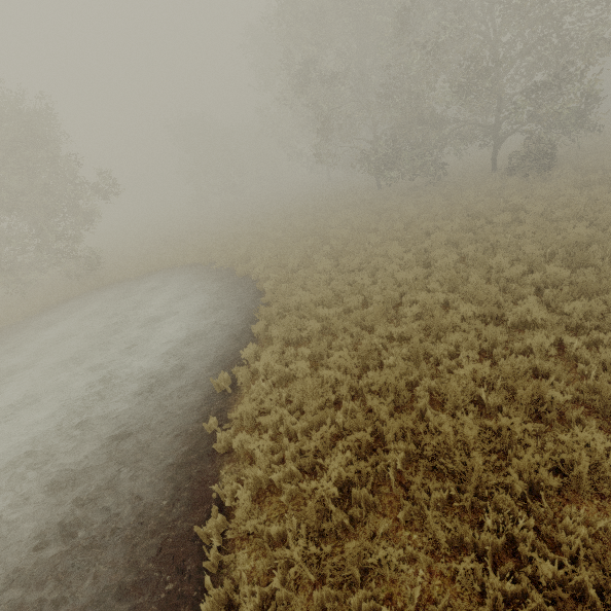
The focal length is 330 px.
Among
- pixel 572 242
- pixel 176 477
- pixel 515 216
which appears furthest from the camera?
pixel 515 216

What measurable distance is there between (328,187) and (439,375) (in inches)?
1257

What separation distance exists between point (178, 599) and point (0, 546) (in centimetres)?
384

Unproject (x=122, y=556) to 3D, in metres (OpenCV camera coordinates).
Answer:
(-2.72, 3.75, 5.04)

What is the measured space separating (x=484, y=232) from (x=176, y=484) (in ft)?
42.3

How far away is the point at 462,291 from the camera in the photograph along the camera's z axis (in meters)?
9.01

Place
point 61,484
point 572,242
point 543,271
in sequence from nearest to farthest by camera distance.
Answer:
point 61,484 → point 543,271 → point 572,242

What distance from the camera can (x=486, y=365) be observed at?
592 centimetres

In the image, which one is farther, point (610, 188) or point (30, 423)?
point (610, 188)

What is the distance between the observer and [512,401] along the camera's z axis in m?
5.34

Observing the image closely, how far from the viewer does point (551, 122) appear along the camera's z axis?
20473 millimetres

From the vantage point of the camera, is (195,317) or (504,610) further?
(195,317)

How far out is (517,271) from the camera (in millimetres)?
8793

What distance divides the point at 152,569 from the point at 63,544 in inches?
75.9

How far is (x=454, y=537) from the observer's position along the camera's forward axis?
4006mm

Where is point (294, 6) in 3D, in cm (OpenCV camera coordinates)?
(-73, -2056, 2231)

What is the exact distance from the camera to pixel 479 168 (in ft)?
88.6

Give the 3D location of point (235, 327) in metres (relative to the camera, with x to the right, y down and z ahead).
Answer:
(-2.38, 0.74, 11.23)

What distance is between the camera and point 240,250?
18488 millimetres

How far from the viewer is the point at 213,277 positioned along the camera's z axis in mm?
17341

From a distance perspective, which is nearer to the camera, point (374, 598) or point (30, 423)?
point (374, 598)

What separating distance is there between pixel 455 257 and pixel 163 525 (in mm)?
10645
